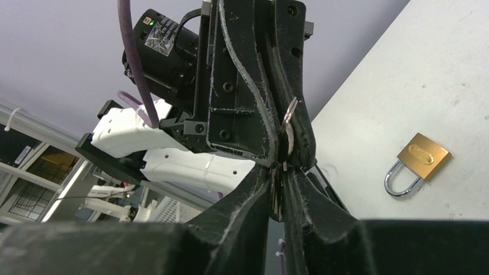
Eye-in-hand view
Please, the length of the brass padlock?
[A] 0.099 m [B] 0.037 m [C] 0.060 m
[A]
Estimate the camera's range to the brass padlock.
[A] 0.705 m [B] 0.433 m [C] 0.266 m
[B]
